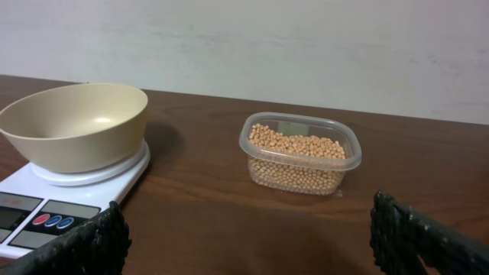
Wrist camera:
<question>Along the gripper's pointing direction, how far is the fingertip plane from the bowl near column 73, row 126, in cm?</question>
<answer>27.5 cm.</answer>
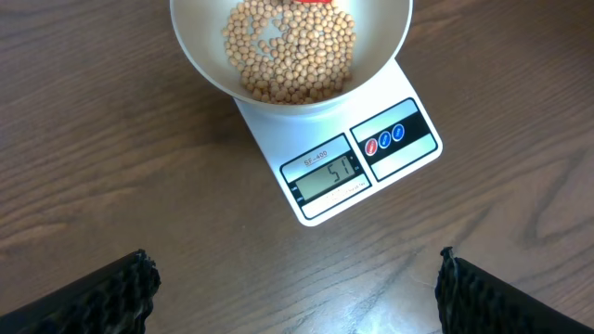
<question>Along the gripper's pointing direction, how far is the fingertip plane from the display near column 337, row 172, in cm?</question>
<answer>17.2 cm.</answer>
